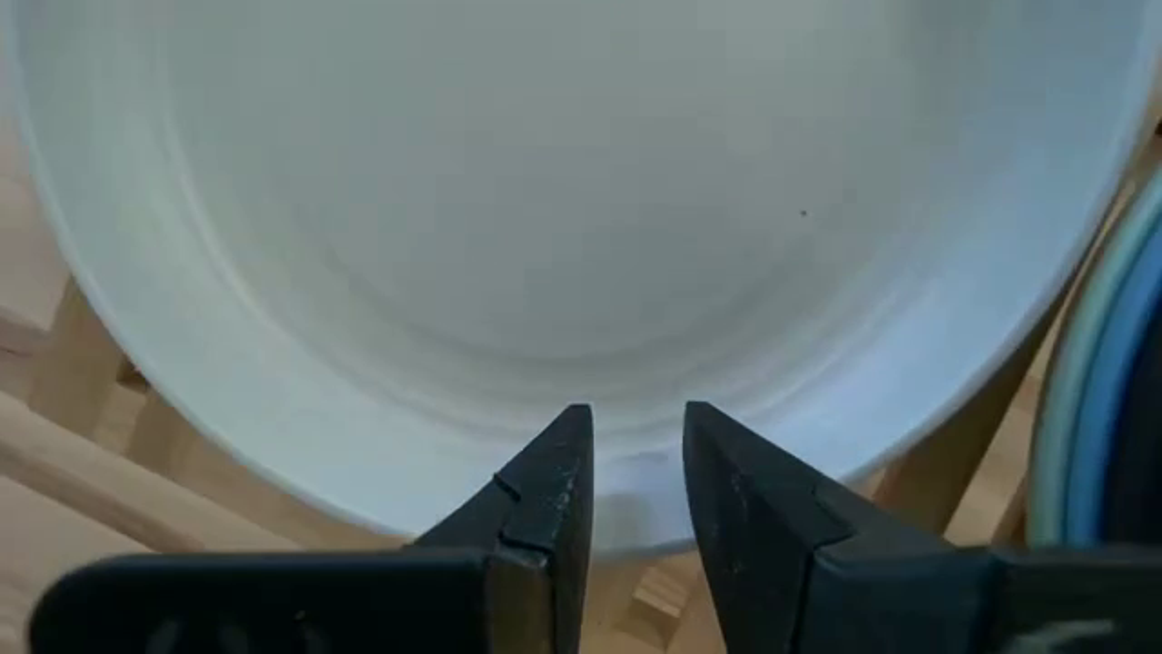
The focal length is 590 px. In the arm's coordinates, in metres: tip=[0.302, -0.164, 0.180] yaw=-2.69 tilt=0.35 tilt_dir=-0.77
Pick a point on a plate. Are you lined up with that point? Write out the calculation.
Plate: at (438, 218)
Spot straight below the gripper: (650, 416)
Gap right in the image ≈ -0.046 m
Gap up in the image ≈ 0.041 m
Image right, in the arm's axes = (cos(yaw), sin(yaw)) = (cos(-2.69), sin(-2.69)) = (-0.900, -0.436)
Image up, in the arm's axes = (-sin(yaw), cos(yaw)) = (0.436, -0.900)
Move = gap right × image right + gap up × image up = -0.046 × (-0.900, -0.436) + 0.041 × (0.436, -0.900) = (0.059, -0.017) m
Goal = tip + move = (0.302, -0.164) + (0.059, -0.017) = (0.361, -0.181) m
Distance to move = √(0.059² + (-0.017)²) = 0.061 m
Lined up (within 0.02 m)? 0.061 ≥ 0.02, so no
